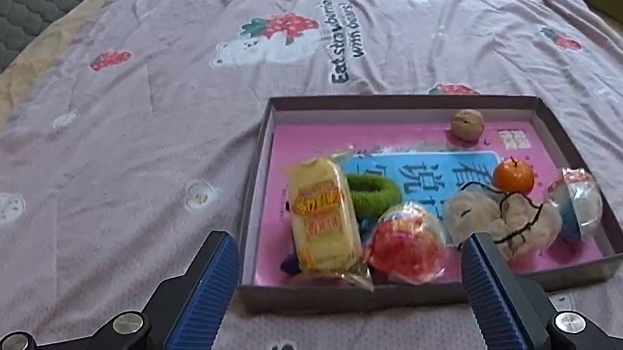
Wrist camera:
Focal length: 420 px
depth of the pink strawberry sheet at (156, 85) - 491 mm
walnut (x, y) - (468, 126)
